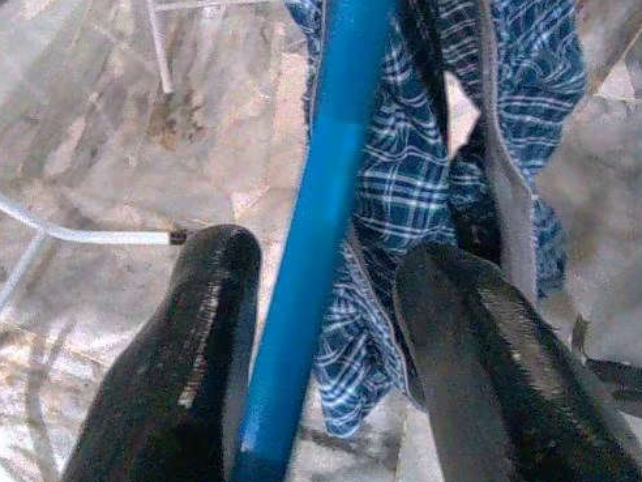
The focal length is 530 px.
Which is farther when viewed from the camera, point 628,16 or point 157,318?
point 628,16

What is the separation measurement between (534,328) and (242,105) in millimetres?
1170

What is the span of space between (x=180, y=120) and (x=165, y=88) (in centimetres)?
11.4

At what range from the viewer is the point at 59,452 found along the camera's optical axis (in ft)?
2.755

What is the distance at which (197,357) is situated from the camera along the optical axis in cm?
6.2

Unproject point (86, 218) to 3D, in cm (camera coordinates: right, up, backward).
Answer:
(-48.0, 4.6, -107.2)

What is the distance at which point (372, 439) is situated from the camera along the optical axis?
2.589 feet

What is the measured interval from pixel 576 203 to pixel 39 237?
36.40 inches

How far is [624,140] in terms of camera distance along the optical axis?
99.4cm

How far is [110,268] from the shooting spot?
1000 millimetres

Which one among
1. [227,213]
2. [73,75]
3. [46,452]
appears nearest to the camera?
[46,452]

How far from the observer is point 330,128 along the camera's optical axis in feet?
0.297

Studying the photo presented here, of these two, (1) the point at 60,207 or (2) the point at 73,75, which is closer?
(1) the point at 60,207

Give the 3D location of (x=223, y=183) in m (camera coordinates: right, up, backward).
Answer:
(-0.196, 0.116, -1.067)

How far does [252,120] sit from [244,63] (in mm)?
193

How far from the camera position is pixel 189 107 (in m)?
1.197

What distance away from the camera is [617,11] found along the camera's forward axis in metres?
1.162

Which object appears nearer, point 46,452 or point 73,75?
point 46,452

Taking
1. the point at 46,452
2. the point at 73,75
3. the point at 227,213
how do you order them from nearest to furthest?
the point at 46,452, the point at 227,213, the point at 73,75

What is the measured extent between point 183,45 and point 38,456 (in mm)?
969

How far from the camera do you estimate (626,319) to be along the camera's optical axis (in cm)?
39.9

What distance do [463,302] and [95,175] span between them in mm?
1182

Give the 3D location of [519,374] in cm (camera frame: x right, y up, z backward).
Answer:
(2.3, -1.5, -6.3)
